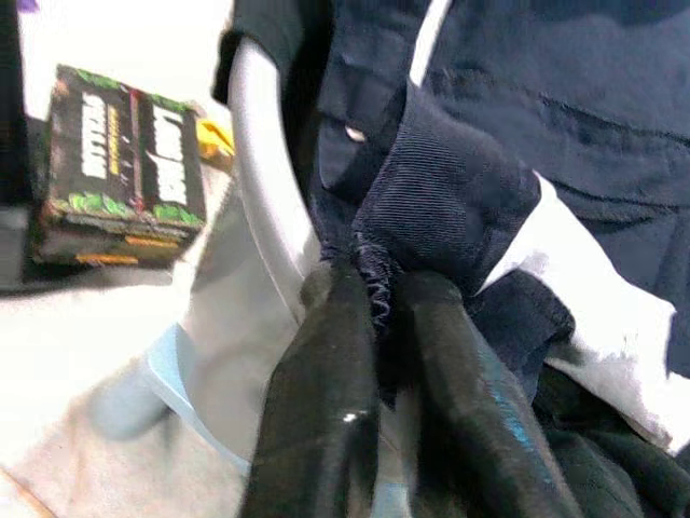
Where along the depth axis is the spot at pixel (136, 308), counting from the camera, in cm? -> 66.0 cm
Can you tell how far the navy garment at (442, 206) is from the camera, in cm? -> 10.2 cm
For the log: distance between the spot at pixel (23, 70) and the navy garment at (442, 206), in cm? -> 55.9 cm
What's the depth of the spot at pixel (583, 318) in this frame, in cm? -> 12.1 cm
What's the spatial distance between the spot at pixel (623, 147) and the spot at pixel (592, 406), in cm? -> 11.4 cm
